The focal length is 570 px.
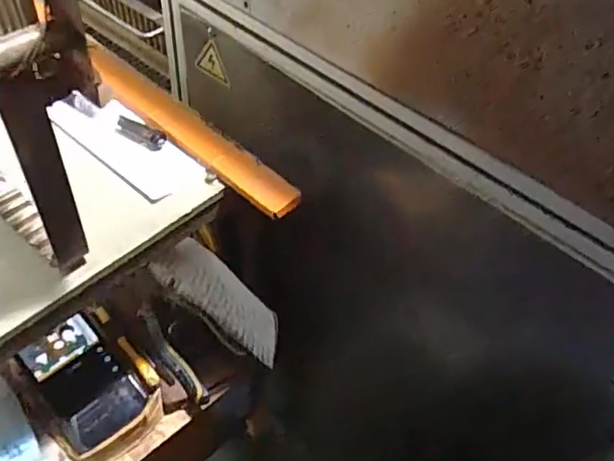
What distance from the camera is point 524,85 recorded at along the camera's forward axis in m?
0.355

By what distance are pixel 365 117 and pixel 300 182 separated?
1.251 feet

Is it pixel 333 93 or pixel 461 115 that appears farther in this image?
pixel 333 93

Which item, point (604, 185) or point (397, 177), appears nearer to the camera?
point (604, 185)

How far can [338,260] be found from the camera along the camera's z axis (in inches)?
33.40

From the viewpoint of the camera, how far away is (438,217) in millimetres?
697

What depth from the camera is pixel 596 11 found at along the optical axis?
11.88 inches

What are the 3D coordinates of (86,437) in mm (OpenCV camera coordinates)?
(-206, 194, 533)

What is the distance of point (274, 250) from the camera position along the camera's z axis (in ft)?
3.018

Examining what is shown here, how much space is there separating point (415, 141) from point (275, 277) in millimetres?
533

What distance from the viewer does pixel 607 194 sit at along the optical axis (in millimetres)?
358

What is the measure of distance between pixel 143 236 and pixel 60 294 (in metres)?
0.073

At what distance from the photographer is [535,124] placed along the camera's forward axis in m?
0.365

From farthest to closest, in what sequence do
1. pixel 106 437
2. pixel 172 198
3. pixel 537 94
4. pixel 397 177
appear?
pixel 397 177
pixel 106 437
pixel 172 198
pixel 537 94

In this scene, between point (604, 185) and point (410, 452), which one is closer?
point (604, 185)

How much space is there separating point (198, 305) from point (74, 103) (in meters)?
0.263

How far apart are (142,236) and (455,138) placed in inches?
9.72

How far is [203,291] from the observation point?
0.670m

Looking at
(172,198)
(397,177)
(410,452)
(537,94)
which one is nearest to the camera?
(537,94)

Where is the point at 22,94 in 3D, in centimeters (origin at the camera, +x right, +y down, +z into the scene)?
(-14.9, -7.1, 29.8)

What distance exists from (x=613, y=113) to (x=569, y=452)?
434 millimetres

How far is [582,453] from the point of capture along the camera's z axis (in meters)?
0.601

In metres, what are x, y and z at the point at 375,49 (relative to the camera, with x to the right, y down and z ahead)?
(0.050, -0.133, 0.415)
